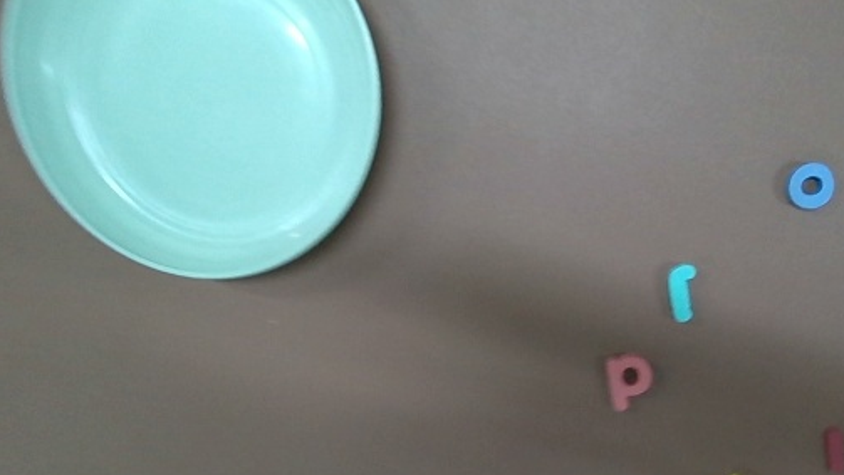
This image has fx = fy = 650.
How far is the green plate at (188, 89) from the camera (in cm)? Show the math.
Actual size ≈ 20.0 cm
Edges: (4, 91), (381, 91)
Apparent size = 381 − 4 = 377 px
Depth = focal length × actual size ÷ apparent size = 650 × 20.0 ÷ 377 = 34.5 cm
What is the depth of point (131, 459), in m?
0.418
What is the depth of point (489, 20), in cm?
34.6
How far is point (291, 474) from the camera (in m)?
0.416
